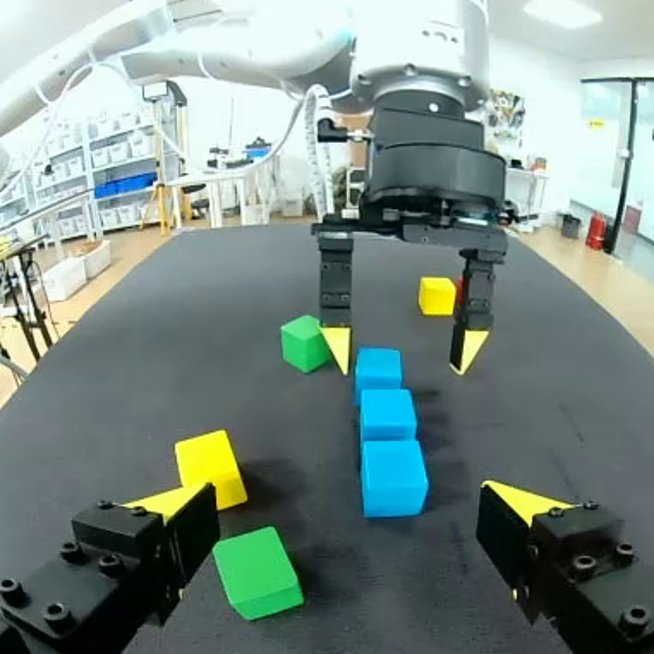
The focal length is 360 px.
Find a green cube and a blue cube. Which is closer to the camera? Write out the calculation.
Green cube: pixel (260, 582), depth ≈ 11.9 cm
Blue cube: pixel (393, 471), depth ≈ 17.1 cm
Depths: 11.9 < 17.1
Closer to the camera: green cube
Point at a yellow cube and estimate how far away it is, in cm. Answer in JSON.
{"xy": [206, 462], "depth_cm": 16.5}
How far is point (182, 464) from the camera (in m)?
0.162
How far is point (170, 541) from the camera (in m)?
0.070
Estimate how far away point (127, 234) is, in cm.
353.2
